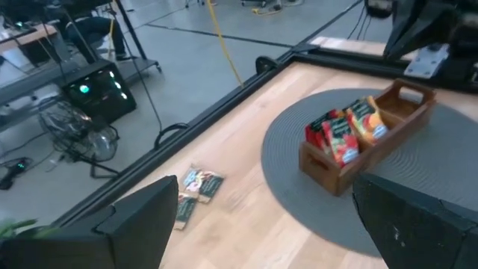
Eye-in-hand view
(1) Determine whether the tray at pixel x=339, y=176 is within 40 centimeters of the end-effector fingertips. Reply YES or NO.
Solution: YES
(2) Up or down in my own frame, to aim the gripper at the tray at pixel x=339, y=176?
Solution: down
